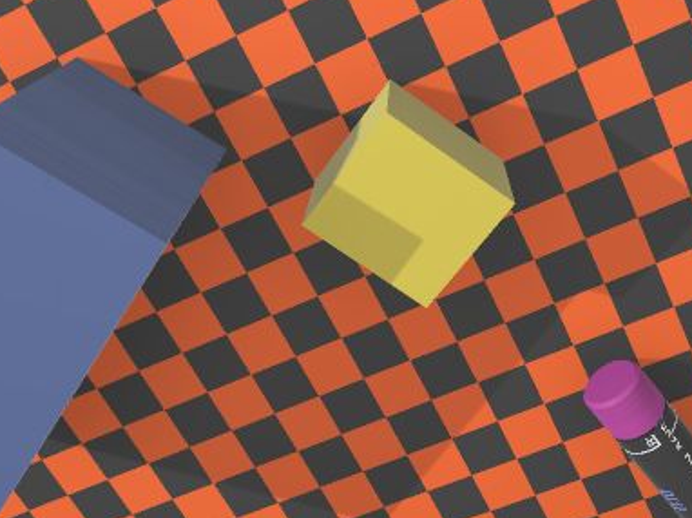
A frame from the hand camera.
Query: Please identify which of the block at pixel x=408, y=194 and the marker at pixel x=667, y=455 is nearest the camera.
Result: The block
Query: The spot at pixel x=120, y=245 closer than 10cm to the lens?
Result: No
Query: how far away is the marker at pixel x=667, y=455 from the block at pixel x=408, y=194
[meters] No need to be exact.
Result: 0.10m
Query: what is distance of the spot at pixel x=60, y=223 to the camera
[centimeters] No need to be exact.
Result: 17cm
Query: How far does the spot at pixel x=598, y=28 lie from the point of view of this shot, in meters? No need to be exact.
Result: 0.20m
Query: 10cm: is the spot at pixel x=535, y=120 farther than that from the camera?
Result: Yes
